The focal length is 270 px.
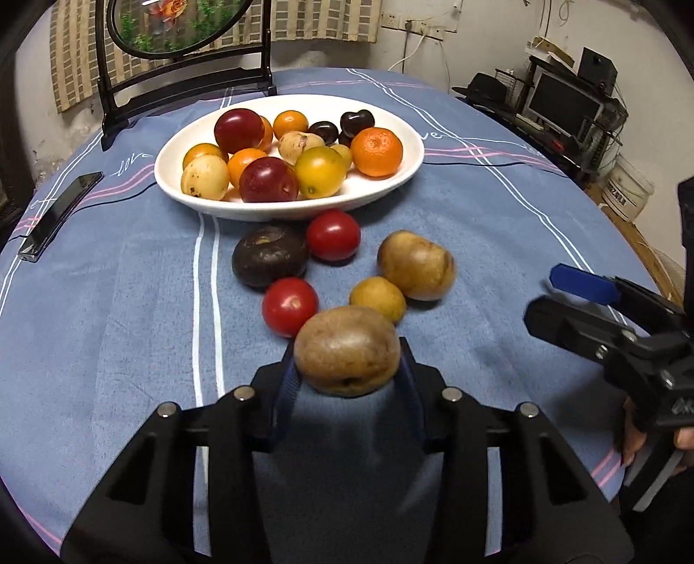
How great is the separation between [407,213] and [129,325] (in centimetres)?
21.0

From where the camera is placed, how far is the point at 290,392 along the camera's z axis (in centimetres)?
8.9

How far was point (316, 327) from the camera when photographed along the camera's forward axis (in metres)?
0.093

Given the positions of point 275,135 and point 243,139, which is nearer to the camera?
point 243,139

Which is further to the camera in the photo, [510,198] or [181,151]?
[510,198]

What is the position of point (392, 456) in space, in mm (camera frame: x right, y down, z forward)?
(20, 80, 97)

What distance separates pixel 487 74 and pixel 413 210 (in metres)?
1.561

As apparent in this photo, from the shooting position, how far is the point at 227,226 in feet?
0.586

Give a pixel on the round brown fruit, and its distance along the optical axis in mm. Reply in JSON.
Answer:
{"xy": [347, 350], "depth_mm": 87}

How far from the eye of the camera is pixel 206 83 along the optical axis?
36.5 cm

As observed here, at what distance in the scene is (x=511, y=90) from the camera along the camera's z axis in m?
0.962

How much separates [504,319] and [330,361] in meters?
0.120

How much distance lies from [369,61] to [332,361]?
129.9 centimetres

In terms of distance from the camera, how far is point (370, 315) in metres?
0.098

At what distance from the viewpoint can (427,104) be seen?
1.301 ft

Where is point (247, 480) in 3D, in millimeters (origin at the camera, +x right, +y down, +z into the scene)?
(-22, 46, 44)

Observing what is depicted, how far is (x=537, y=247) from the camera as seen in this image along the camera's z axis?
19.1cm
